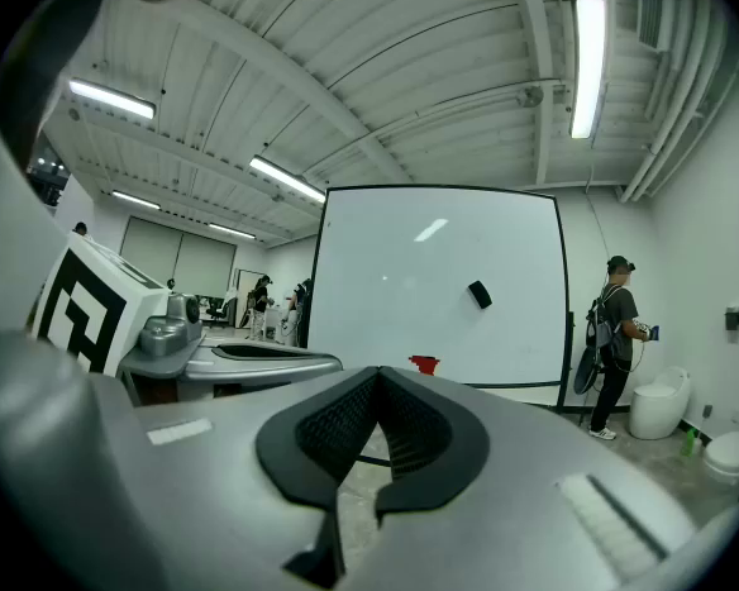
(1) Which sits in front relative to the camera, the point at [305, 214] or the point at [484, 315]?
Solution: the point at [484, 315]
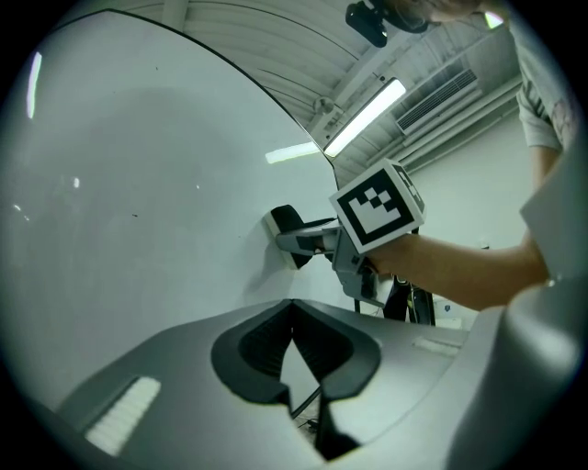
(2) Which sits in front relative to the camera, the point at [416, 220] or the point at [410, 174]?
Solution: the point at [416, 220]
